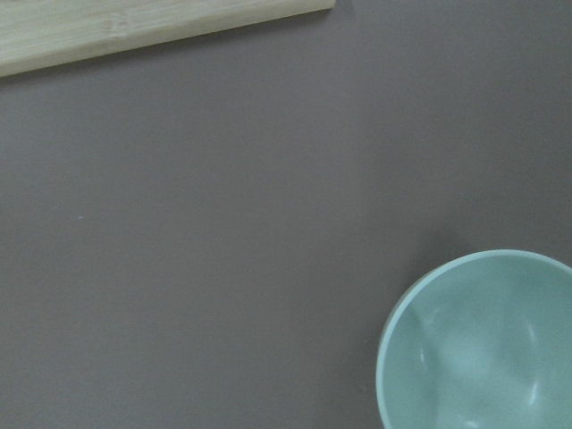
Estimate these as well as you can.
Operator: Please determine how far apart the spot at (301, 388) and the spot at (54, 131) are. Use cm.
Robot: 23.9 centimeters
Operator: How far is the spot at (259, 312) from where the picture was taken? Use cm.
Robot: 27.7 centimeters
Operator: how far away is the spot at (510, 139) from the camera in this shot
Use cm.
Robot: 28.1 centimeters
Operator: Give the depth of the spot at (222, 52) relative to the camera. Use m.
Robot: 0.284 meters
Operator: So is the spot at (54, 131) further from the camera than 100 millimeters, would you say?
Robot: yes
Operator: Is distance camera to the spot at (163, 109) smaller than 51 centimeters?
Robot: yes
